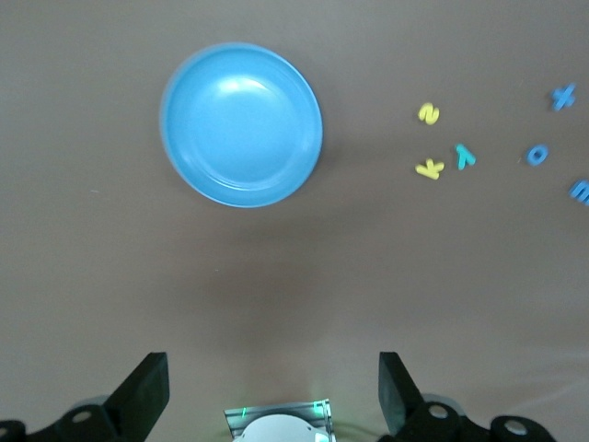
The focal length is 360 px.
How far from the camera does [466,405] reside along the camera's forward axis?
25.64 inches

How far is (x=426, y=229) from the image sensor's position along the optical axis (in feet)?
1.70

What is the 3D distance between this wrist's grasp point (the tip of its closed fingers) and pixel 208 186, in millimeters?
347

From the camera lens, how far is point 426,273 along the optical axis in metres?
0.55

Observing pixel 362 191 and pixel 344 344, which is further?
pixel 344 344

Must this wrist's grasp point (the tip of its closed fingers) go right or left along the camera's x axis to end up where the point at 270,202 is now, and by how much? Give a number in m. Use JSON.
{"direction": "left", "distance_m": 0.026}

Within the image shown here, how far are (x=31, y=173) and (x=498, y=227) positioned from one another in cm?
66.3

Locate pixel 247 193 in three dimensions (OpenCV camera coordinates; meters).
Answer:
(-0.067, -0.042, 0.480)

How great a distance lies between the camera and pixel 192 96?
43.6 centimetres

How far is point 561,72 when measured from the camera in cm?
44.1

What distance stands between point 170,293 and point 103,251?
0.12 m

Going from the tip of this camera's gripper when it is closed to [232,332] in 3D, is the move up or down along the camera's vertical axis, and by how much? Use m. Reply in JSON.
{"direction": "down", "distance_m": 0.115}

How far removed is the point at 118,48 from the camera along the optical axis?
16.82 inches

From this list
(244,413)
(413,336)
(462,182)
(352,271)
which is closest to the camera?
(462,182)

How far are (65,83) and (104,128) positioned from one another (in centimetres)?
6.6

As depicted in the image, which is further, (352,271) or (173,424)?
(173,424)

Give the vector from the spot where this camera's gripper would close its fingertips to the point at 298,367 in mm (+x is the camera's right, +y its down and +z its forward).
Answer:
(13, 184, 449)

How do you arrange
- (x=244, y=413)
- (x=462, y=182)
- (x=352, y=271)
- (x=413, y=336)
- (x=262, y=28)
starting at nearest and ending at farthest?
(x=262, y=28) → (x=462, y=182) → (x=352, y=271) → (x=413, y=336) → (x=244, y=413)

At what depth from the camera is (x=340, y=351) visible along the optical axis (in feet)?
1.97

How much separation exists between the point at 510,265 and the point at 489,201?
11.7 centimetres

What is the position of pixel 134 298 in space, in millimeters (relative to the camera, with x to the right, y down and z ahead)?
(-256, 116, 560)

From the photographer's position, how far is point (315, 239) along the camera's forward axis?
0.52m

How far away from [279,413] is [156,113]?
1.809ft

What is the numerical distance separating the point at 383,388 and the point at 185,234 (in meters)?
0.43

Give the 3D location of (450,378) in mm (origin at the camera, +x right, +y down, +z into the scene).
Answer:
(271, 272, 626)

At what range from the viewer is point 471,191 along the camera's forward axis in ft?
1.63

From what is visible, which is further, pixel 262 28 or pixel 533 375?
pixel 533 375
